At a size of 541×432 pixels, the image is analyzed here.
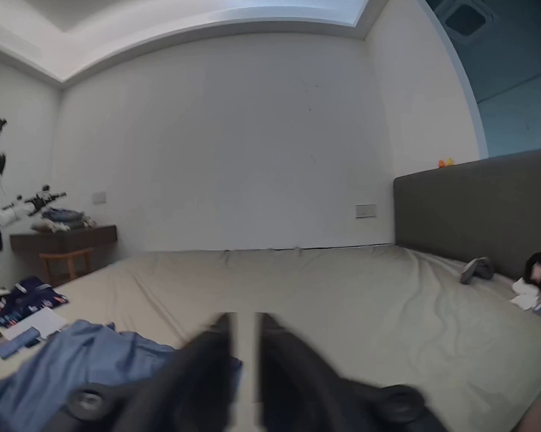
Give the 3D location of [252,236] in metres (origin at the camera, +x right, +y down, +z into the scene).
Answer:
(-0.125, 0.146, 1.470)

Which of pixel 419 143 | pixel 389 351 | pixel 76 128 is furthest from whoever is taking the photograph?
pixel 76 128

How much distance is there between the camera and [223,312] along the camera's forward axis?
1.939ft

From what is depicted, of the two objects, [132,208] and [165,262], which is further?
[132,208]

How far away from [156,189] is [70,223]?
2.483 feet

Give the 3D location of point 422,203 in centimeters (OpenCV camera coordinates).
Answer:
(94.8, -8.2, 112.4)

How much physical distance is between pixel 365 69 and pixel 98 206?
101.30 inches

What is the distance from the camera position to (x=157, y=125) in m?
1.402

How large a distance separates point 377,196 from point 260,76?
126.2 centimetres

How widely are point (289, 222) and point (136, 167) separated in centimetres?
124.6

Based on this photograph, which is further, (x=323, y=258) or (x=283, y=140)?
(x=283, y=140)

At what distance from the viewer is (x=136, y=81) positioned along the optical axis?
1371mm

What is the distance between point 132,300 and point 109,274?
16.45 inches

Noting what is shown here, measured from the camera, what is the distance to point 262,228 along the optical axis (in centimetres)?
147.1

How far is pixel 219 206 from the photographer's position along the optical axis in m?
1.454

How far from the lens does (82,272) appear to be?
1.153 metres

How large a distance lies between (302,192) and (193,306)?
1.078 m

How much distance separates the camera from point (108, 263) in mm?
1445

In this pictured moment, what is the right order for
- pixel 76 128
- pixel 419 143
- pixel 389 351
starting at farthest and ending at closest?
pixel 76 128 > pixel 419 143 > pixel 389 351

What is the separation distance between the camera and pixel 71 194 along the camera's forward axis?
1387mm

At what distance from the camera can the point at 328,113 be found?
145.2cm

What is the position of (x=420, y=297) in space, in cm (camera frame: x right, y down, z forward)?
(50.4, 26.0, 56.7)
